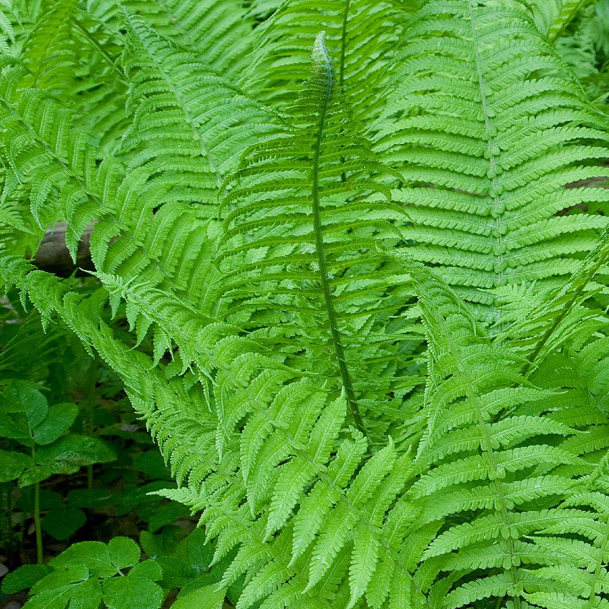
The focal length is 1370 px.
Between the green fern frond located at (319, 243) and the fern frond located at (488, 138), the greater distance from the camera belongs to the fern frond.
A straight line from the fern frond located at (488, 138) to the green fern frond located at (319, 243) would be 15 in long.
